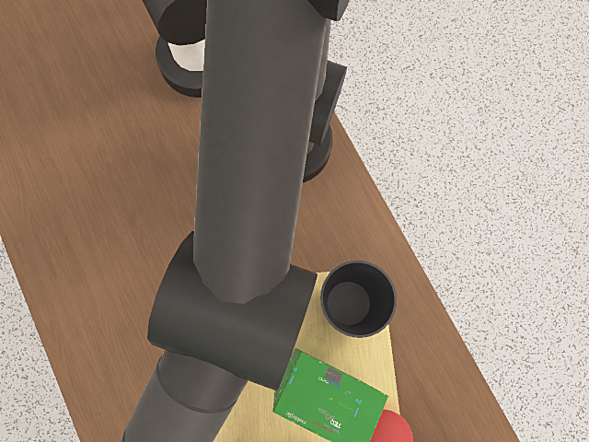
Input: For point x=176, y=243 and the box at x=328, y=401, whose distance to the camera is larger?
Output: point x=176, y=243
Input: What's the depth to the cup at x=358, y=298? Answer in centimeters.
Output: around 67.7 centimeters
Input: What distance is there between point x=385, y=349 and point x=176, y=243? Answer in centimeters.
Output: around 32.0 centimeters
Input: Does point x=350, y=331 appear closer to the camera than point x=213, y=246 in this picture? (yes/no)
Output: no
